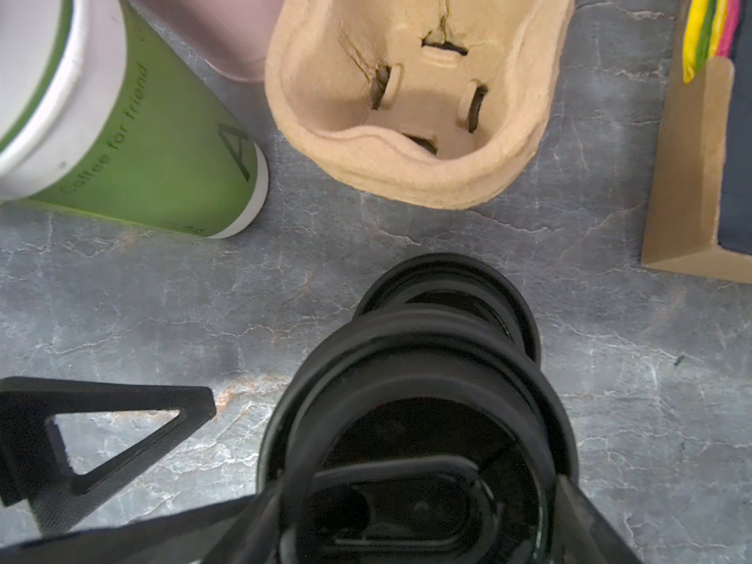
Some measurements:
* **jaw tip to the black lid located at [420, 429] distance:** 18 millimeters
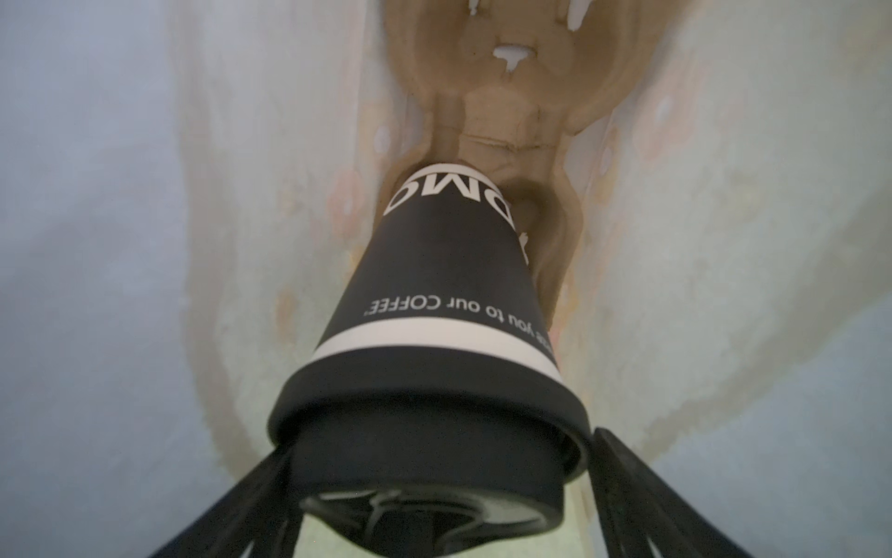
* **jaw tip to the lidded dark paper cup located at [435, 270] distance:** 50 millimeters
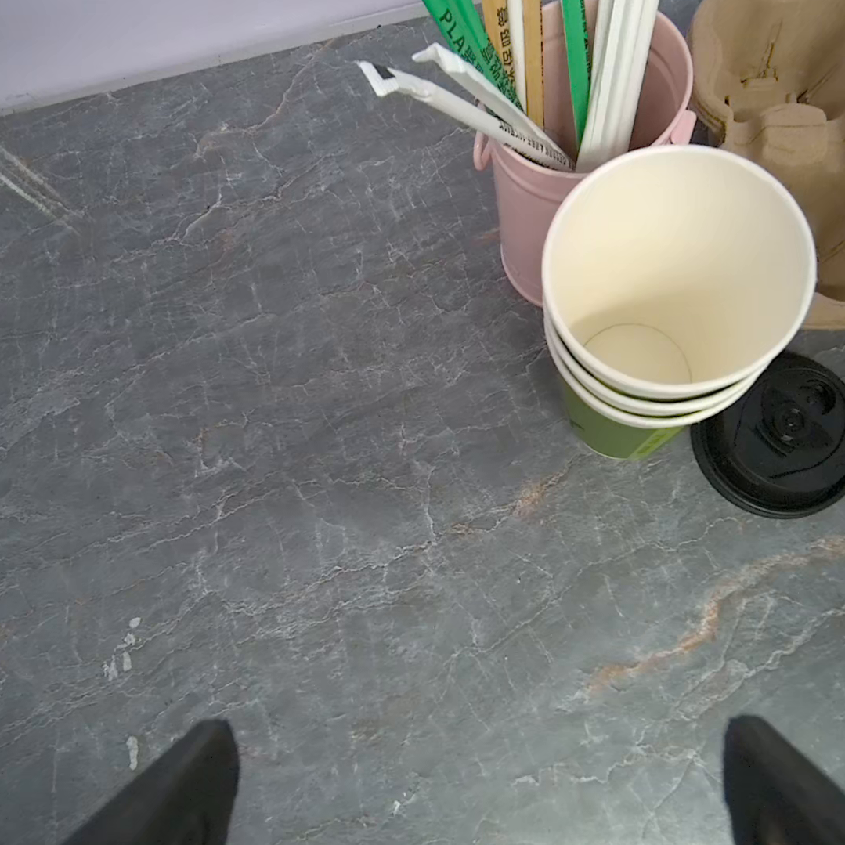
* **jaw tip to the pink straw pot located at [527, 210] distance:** 239 millimeters
